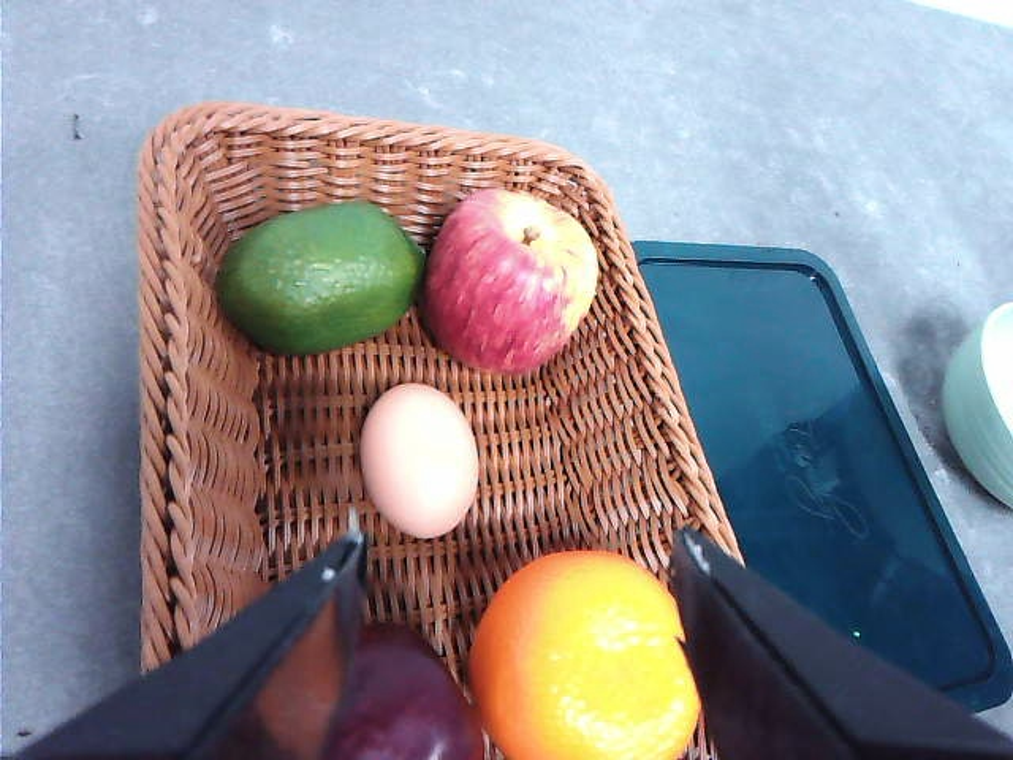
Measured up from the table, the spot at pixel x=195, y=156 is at fifty-six millimetres.
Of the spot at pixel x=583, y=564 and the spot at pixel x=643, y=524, the spot at pixel x=583, y=564 is higher.
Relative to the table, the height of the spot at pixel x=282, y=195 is thirty-six millimetres.
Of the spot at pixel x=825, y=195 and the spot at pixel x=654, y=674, the spot at pixel x=825, y=195 is lower.
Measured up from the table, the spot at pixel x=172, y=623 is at sixty-three millimetres.
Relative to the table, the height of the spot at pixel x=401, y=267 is fifty-six millimetres.
